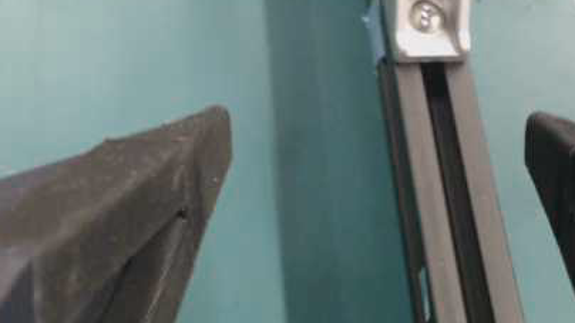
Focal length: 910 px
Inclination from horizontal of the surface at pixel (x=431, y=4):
4°
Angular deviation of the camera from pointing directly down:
28°
